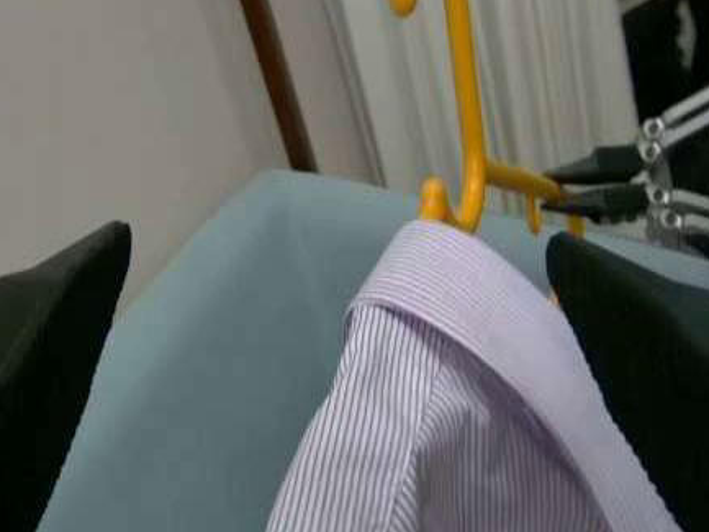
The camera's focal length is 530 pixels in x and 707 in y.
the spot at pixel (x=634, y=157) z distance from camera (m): 0.375
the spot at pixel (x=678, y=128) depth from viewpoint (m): 0.372
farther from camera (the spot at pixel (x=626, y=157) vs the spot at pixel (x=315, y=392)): spot at pixel (x=315, y=392)
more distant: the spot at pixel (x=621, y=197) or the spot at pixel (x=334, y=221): spot at pixel (x=334, y=221)
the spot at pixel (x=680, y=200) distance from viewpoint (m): 0.358
